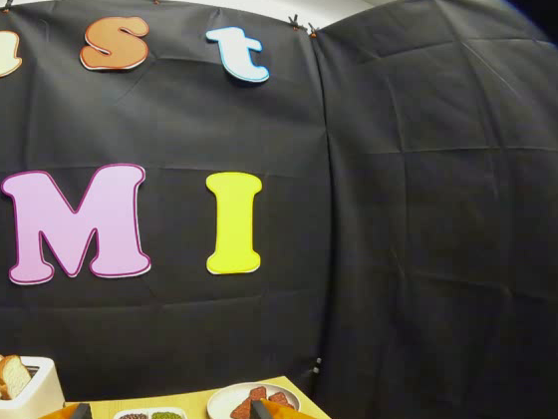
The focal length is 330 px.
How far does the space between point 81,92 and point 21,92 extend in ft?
0.544

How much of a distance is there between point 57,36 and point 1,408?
3.551 feet

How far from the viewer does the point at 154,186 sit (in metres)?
0.771

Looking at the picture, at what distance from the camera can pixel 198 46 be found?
0.960 meters

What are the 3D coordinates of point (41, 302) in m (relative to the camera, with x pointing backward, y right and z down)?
(-0.553, -0.537, 0.233)

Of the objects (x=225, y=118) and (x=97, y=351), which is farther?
(x=225, y=118)

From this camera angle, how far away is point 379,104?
3.438ft

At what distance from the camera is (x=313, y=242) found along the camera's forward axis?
1.047m

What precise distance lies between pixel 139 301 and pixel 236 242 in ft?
1.051

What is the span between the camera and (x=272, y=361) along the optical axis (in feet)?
2.956

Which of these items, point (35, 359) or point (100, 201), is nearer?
point (35, 359)

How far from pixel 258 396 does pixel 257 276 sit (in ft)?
1.300

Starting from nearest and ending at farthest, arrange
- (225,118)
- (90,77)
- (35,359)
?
(35,359)
(90,77)
(225,118)

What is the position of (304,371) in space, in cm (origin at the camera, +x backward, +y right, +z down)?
(-98.1, 12.8, 61.3)

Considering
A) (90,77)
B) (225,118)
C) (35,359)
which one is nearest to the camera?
(35,359)

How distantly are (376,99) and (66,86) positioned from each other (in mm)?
981

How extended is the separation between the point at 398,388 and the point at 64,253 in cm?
103.0

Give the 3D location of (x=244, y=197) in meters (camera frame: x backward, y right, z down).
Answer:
(-0.920, -0.097, -0.040)

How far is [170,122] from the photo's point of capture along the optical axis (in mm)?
835

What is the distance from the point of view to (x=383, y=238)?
38.36 inches

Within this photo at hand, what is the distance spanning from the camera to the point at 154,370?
68.5 cm

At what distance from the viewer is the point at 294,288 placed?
3.211 feet

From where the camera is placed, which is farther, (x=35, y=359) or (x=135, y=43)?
(x=135, y=43)
